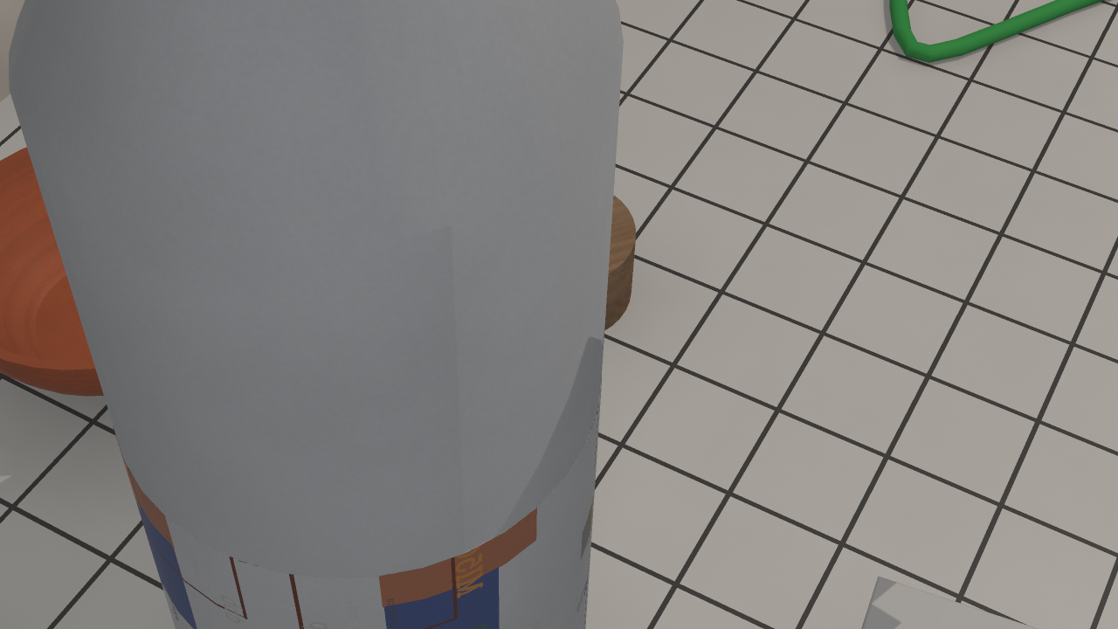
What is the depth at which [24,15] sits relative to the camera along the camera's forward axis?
22.2 cm

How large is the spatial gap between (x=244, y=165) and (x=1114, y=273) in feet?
1.28

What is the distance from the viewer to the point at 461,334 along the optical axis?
0.738 feet

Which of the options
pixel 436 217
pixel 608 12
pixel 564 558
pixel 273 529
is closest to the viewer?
pixel 436 217

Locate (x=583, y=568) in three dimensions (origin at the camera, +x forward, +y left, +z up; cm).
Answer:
(31.8, -0.5, -5.0)

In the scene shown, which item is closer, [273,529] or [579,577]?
[273,529]

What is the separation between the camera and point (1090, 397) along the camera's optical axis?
19.26 inches

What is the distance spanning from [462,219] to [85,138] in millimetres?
50

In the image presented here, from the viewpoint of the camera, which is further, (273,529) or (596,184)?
(273,529)

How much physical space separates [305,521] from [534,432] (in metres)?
0.04

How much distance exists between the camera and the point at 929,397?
0.49m

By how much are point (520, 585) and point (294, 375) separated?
3.17 inches

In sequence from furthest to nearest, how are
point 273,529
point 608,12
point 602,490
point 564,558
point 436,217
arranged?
point 602,490
point 564,558
point 273,529
point 608,12
point 436,217

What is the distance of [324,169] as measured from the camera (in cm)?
20.1

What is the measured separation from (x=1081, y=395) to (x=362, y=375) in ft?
1.07

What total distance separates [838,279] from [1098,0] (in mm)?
184

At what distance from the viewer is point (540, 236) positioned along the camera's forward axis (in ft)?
0.73

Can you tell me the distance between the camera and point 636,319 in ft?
1.66

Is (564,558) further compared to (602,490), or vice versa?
(602,490)

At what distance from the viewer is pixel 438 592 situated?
0.27m

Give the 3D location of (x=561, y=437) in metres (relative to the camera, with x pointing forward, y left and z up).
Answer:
(0.266, 0.000, -0.020)

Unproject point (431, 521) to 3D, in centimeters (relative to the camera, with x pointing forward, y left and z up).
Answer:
(25.5, 2.0, -3.3)

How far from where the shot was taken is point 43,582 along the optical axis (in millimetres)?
439
